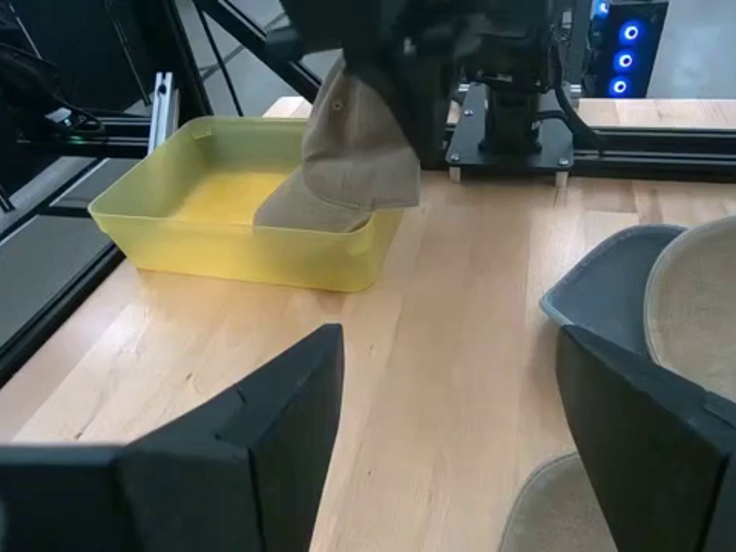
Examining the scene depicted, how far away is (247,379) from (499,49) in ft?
1.40

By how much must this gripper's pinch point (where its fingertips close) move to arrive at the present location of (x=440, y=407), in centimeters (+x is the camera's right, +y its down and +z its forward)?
(3.0, 6.7, 21.1)

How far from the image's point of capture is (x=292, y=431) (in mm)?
74

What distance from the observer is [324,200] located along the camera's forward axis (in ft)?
1.25

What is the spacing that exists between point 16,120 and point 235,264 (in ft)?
1.50

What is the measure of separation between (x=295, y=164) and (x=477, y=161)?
0.654 feet

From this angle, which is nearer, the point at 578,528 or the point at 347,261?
the point at 578,528

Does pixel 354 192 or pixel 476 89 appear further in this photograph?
pixel 476 89

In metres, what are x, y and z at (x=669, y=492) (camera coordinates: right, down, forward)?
(0.042, 0.030, 0.066)

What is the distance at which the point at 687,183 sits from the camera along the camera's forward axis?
0.47 meters

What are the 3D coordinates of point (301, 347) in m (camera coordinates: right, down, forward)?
(-0.012, 0.013, 0.094)

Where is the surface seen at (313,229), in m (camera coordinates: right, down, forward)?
(-0.042, -0.037, 0.393)

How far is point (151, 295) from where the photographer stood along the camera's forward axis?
446 millimetres

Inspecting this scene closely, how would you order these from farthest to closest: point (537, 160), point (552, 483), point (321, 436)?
point (537, 160)
point (552, 483)
point (321, 436)

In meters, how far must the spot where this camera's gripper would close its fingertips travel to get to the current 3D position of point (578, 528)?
0.19

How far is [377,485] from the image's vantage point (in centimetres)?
28.7

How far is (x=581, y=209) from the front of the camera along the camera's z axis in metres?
0.46

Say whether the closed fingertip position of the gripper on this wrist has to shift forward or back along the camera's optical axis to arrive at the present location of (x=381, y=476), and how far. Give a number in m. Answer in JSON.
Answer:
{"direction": "forward", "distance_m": 0.182}

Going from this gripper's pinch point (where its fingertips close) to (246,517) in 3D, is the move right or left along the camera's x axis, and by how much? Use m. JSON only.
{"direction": "left", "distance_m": 0.032}

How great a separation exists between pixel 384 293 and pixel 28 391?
0.895 ft

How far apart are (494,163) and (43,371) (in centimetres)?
42.5

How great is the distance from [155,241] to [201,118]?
184mm

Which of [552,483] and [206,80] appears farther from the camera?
[206,80]

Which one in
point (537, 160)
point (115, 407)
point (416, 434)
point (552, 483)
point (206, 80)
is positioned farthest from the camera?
point (206, 80)

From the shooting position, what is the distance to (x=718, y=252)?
299 mm

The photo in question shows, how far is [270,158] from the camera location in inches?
21.99

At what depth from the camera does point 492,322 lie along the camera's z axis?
36.8cm
